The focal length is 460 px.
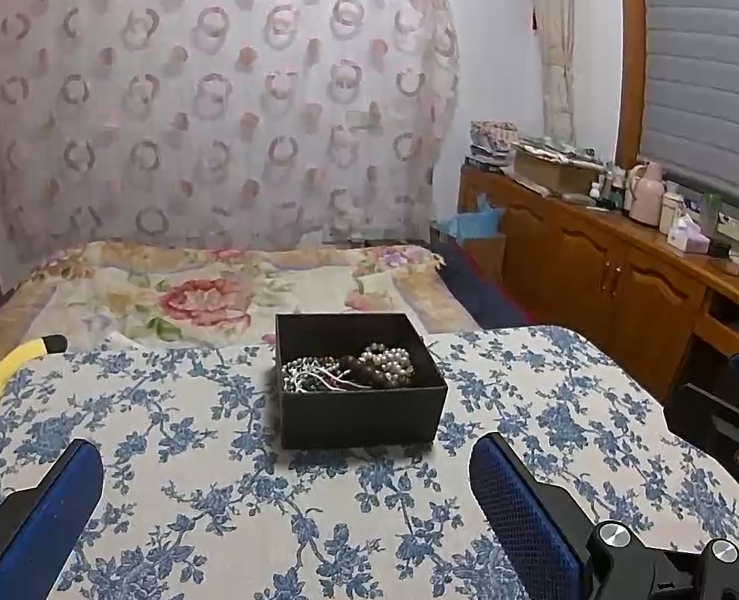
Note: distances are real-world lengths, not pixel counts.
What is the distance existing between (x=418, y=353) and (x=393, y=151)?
6.476ft

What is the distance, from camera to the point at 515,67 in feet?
7.38

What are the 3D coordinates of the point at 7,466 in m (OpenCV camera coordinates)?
(-0.279, 0.133, 0.258)

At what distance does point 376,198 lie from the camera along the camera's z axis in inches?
90.24

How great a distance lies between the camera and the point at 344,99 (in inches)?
80.70

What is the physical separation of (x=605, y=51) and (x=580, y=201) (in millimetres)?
828

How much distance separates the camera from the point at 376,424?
1.137 ft

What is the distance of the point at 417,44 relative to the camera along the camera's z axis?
202.4cm

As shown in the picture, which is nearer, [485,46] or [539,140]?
[539,140]

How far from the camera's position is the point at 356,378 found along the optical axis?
0.40 m

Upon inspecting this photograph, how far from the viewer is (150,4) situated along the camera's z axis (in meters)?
1.57

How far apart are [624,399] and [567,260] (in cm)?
137.8

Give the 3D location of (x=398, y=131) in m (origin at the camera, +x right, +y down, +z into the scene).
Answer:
(0.165, -0.834, 2.181)

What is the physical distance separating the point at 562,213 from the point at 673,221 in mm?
478

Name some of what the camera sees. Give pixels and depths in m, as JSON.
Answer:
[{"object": "cluttered wooden cabinet", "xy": [624, 268], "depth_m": 1.438}, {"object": "floral cover", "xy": [229, 290], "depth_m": 1.246}, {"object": "blue-flowered cloth", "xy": [259, 587], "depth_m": 0.228}, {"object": "black open box", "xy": [363, 416], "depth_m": 0.341}]

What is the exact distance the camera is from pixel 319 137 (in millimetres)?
2092

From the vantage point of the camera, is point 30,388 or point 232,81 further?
point 232,81

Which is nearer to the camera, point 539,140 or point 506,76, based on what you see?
point 539,140
